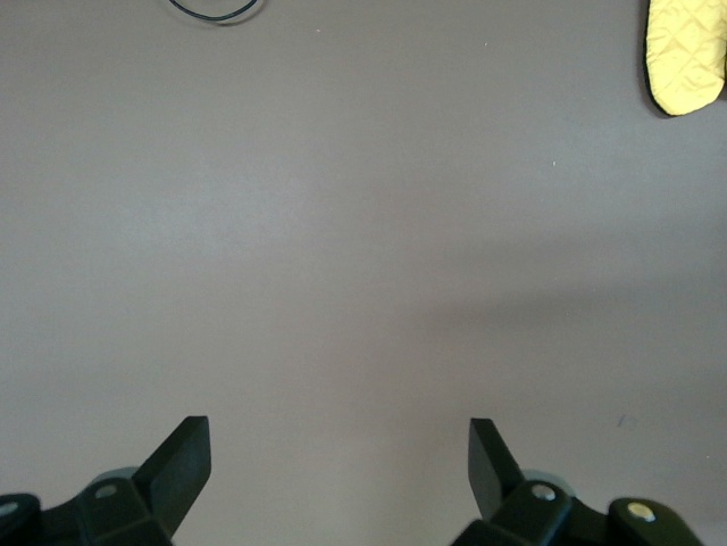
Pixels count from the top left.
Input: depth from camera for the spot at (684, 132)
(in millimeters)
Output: about 581 millimeters
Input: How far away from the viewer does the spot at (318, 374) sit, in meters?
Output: about 0.626 meters
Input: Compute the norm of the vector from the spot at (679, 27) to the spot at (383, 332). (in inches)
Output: about 21.4 inches
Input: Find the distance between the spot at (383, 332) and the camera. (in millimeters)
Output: about 617 millimeters
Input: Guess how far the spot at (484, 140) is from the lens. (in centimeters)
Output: about 58.6 centimeters
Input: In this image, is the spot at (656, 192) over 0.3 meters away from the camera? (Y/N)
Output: Y
